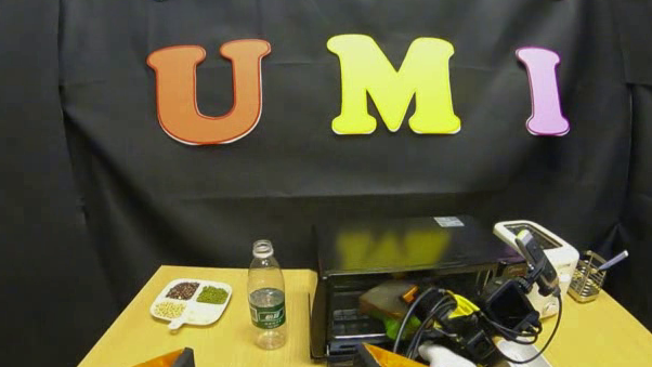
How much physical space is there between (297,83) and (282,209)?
1.151ft

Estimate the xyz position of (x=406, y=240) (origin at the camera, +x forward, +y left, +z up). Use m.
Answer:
(0.531, -0.130, -0.101)

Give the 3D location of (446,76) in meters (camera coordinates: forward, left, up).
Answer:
(0.836, -0.324, 0.321)

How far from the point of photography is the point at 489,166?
2.840 feet

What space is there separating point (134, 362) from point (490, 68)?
43.85 inches

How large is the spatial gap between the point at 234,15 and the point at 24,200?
2.343 feet

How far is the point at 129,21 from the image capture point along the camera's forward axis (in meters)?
0.69

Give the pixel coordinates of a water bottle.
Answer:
[269,296]

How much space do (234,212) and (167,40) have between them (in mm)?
527

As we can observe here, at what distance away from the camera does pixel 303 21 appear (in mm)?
761

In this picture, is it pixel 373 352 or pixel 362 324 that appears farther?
pixel 362 324

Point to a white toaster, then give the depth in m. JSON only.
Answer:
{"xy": [565, 258], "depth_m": 0.504}

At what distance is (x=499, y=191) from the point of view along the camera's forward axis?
88.2 centimetres

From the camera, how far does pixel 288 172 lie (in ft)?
2.74

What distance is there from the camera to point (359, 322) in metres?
0.52

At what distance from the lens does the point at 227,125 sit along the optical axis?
0.79m

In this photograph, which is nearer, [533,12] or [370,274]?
[370,274]

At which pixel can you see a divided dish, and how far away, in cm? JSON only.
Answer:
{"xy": [192, 301], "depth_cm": 59.3}

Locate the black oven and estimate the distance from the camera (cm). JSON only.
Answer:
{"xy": [399, 264], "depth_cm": 45.3}

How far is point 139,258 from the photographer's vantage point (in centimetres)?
83.0
